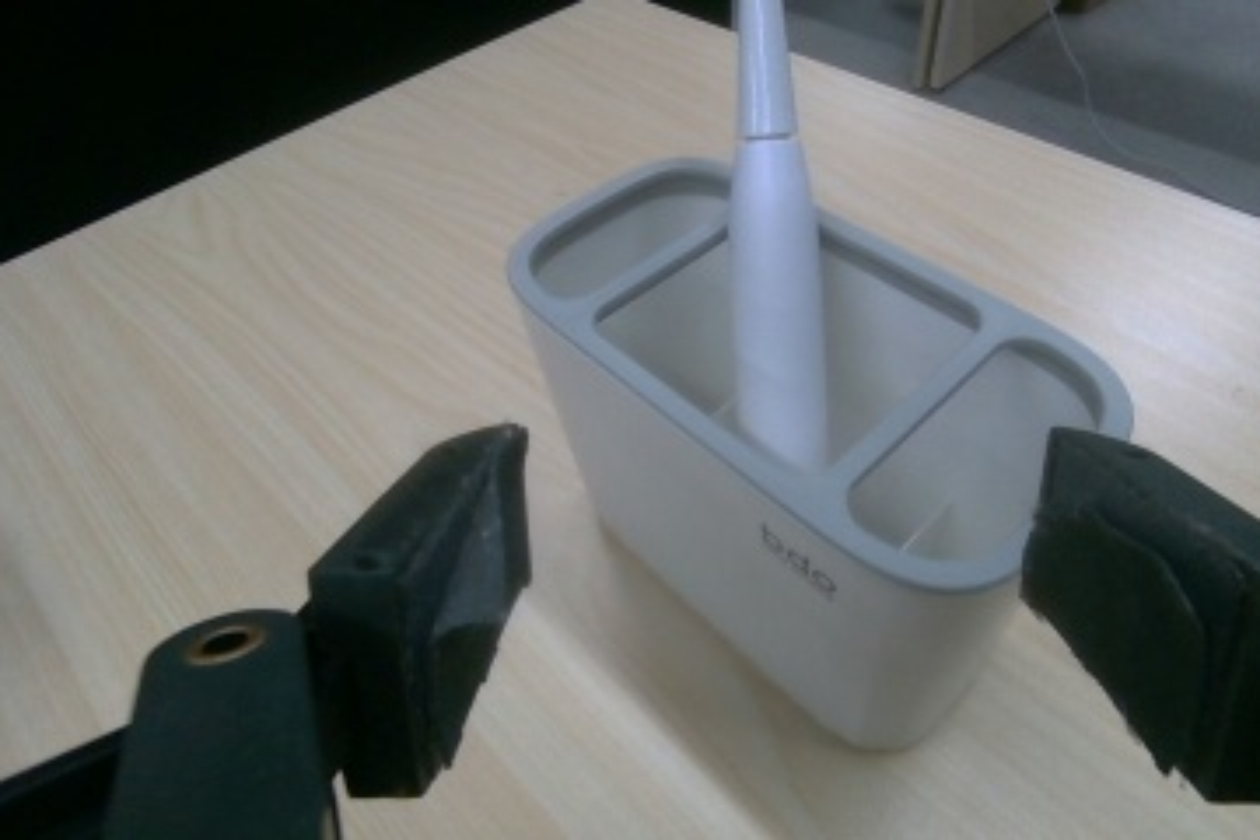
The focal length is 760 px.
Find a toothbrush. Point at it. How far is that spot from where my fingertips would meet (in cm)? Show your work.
Where the fingertips would meet: pixel (769, 463), depth: about 11.2 cm
Toothbrush: pixel (775, 299), depth: about 19.5 cm
Forward = object depth - fingertip depth = 19.5 - 11.2 = 8.3 cm
Right of the fingertips: about 0.8 cm
Down from the fingertips: about -3.7 cm
Total distance = sqrt(forward^2 + right^2 + down^2) = sqrt(8.3^2 + 0.8^2 + (-3.7)^2) = 9.1 cm
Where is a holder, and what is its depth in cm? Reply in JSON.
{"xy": [722, 526], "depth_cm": 17.8}
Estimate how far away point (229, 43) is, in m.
0.531
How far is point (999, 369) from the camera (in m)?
0.177
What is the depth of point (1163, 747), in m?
0.073
